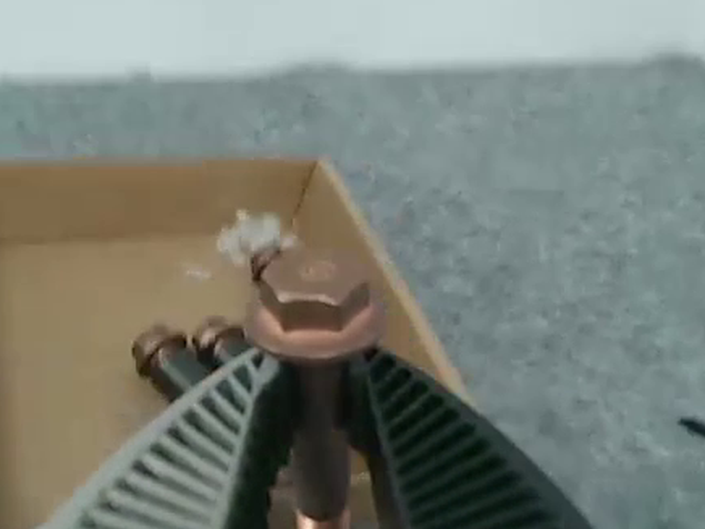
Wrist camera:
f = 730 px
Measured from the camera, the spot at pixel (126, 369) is 31.6 centimetres away.
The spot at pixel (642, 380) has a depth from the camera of 35.3 centimetres.
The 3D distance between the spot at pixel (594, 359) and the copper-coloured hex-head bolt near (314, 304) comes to 28.0 centimetres.
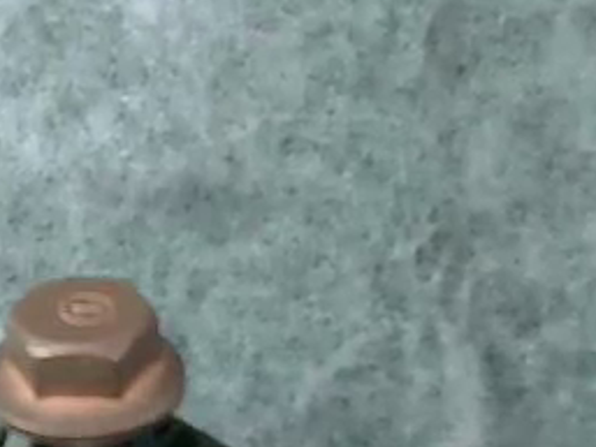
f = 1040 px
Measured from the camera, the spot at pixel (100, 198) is 13.7 centimetres away.
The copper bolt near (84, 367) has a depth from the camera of 10.4 centimetres.
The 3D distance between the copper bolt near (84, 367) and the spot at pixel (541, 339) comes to 6.6 centimetres.
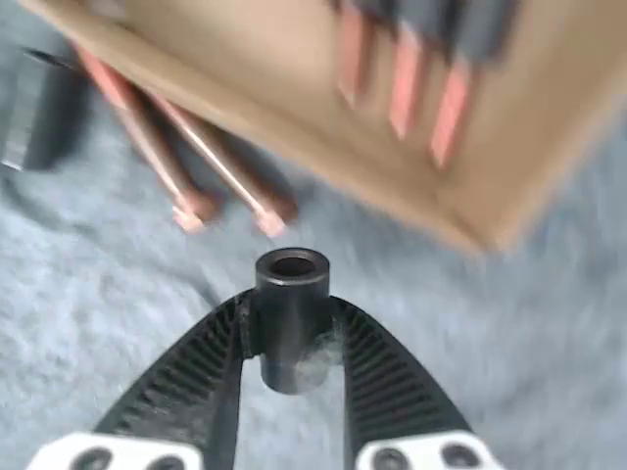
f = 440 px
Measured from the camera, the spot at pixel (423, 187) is 16.3 centimetres away.
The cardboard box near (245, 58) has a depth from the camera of 15.3 centimetres.
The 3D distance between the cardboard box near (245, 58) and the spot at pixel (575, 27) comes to 11.1 centimetres.
